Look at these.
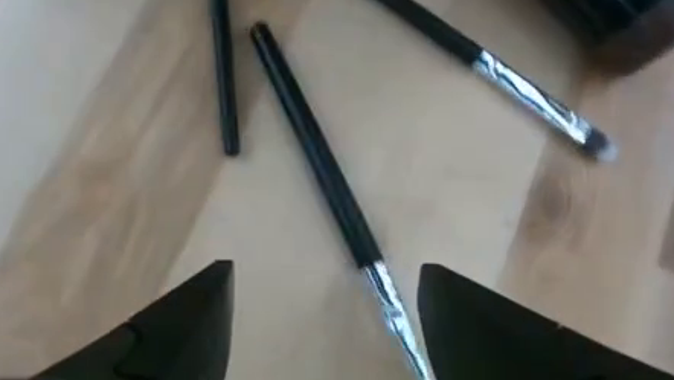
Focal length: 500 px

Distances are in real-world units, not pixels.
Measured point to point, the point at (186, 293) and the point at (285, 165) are 7.0 cm apart.
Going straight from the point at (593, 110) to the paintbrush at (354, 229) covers 9.0 cm.
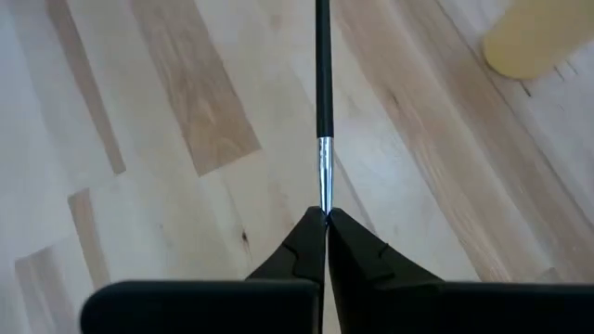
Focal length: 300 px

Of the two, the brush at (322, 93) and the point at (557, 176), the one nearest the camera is the brush at (322, 93).
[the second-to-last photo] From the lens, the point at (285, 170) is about 14.8 cm away.
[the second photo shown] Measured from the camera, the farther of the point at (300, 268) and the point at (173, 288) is the point at (300, 268).
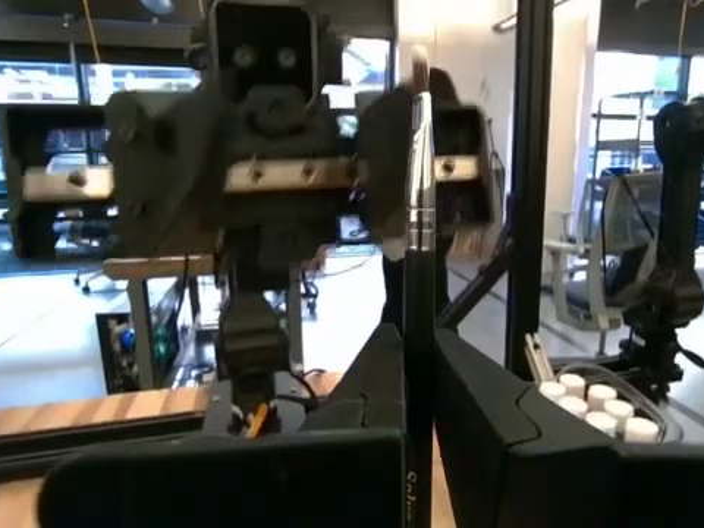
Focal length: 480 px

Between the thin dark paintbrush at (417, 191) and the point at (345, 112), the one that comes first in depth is the thin dark paintbrush at (417, 191).
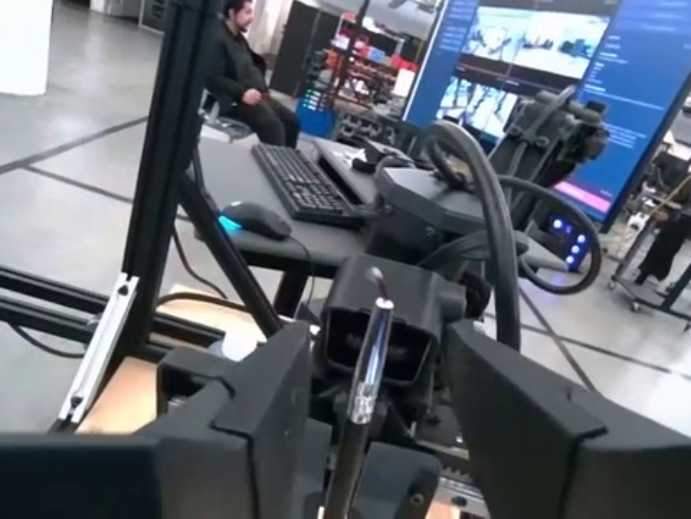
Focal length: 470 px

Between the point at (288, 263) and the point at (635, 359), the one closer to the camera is the point at (288, 263).
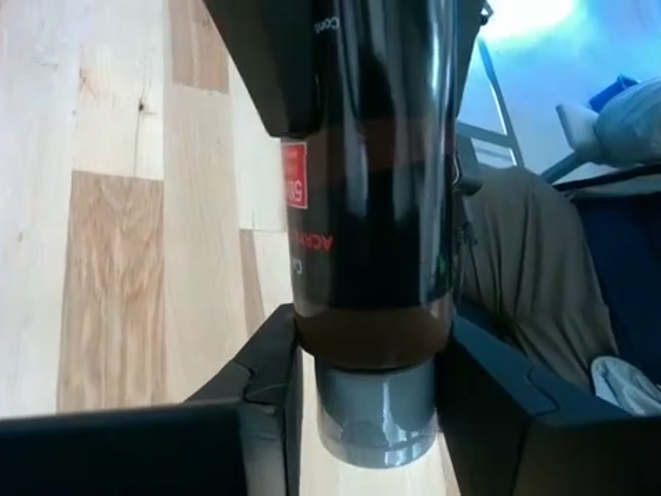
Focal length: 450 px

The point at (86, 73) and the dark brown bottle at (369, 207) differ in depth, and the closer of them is the dark brown bottle at (369, 207).
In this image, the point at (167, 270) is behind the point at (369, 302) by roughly 16.4 cm.
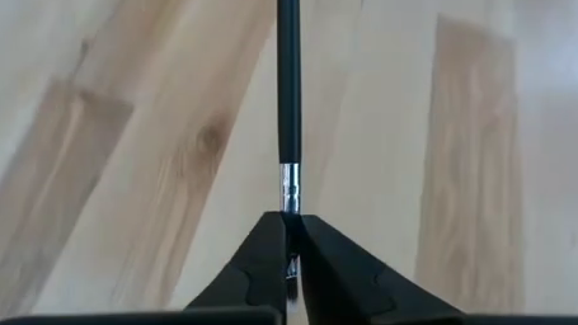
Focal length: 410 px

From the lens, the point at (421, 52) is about 22.4 cm away.
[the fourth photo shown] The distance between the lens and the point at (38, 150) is 291.2 cm.
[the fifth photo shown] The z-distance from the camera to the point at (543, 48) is 269.6 cm.
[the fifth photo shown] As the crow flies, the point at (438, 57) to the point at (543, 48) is 315.3 cm.
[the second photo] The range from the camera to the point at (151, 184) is 20.3 cm.
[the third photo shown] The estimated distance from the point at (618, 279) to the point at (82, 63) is 435.0 cm.
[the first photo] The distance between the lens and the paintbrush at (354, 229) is 14.5 cm.
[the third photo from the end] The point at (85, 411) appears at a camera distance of 45.0 cm.
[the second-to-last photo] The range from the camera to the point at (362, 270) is 7.6 cm.
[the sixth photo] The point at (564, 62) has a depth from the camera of 24.0 cm.
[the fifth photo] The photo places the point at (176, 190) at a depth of 26.2 cm.
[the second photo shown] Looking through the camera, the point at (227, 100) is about 21.3 cm away.
